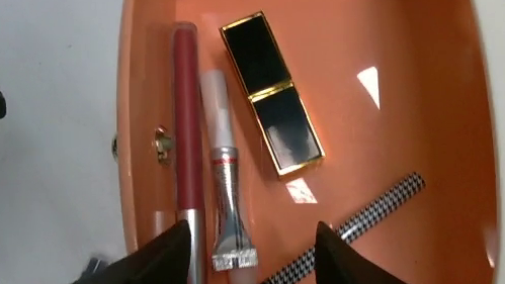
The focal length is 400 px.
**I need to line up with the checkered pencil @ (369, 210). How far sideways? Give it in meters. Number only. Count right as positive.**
0.053

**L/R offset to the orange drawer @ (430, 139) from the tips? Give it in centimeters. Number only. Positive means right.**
8.4

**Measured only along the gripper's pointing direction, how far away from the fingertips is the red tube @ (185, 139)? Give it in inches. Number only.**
2.0

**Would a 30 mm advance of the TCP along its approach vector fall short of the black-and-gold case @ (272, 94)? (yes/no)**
yes

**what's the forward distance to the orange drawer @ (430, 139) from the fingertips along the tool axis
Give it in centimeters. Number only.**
5.6

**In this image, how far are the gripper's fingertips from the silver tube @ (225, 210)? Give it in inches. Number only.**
1.4

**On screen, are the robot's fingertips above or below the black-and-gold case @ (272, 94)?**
below

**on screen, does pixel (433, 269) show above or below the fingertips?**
below

